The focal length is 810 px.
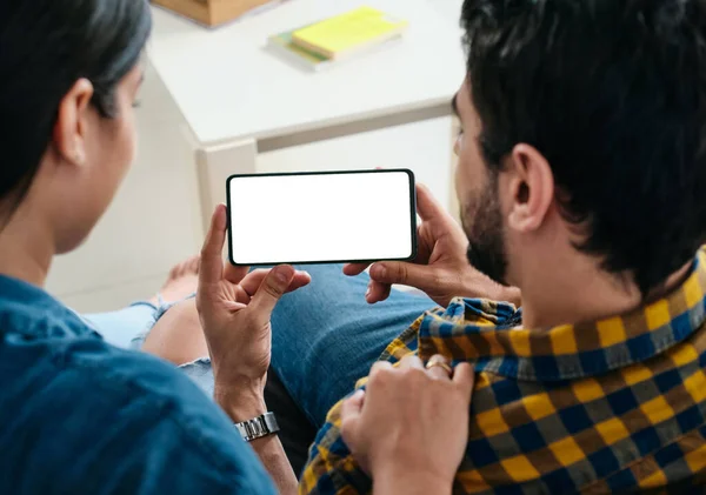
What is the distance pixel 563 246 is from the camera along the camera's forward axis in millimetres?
660

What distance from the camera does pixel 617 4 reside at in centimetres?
58

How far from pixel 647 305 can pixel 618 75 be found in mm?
187

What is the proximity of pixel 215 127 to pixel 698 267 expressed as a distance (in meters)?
0.66

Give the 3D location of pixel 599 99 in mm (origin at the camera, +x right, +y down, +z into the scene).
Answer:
(175, -105, 578)

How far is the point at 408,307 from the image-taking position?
3.36 feet

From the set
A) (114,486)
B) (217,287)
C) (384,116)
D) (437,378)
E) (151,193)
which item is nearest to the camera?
(114,486)

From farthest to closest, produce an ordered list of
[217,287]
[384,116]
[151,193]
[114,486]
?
1. [151,193]
2. [384,116]
3. [217,287]
4. [114,486]

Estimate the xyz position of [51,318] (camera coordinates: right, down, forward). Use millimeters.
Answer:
(-202, 47, 546)

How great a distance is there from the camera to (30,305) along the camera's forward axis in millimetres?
549

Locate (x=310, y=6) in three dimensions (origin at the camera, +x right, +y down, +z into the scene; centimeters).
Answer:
(-7, -42, 140)

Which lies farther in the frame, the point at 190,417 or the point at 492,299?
the point at 492,299

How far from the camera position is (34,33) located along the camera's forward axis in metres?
0.52

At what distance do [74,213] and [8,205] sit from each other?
2.2 inches

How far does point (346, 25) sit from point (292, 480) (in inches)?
29.1

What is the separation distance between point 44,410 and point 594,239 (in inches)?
16.3

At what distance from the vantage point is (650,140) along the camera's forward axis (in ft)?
1.92

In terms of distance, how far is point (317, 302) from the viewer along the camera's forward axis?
3.37 feet

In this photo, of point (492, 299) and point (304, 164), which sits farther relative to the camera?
point (304, 164)

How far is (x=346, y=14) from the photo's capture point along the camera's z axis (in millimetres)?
1323

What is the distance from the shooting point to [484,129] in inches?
26.8

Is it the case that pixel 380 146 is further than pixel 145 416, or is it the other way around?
pixel 380 146

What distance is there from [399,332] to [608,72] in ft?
1.52
